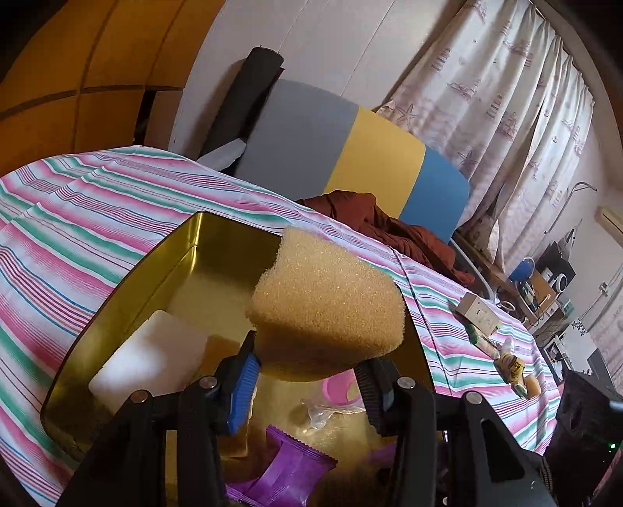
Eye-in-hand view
> Which one is closer up, the spot at pixel column 166, row 200 or the spot at pixel column 433, row 291?
The spot at pixel column 166, row 200.
> What's the depth of the spot at pixel column 426, row 204 in this frame? Roughly is fine. Say it as you would aloud.
One thousand thirty-four millimetres.
> At what distance from the camera does the spot at pixel column 213, row 304 appear? Roughly is fine. Say it as you would aloud.
Two hundred twenty-seven millimetres.
> So how far away from us is the spot at pixel column 107, row 350 in this picture? Roughly is fine. Say it as you would aloud.
One hundred twenty-seven millimetres.
> Estimate the real-world distance between the spot at pixel column 213, row 304 and the spot at pixel column 426, row 204. Roughly is fine. Say it as you would aloud.
One thousand one hundred eighteen millimetres.
> Give me the depth of the spot at pixel column 221, row 330. Roughly is fine. Say it as you would aloud.
Two hundred nine millimetres.
> how far away is the spot at pixel column 477, row 298 from the camera in this shot
Roughly is fine. Say it as you would aloud.
Four hundred four millimetres.
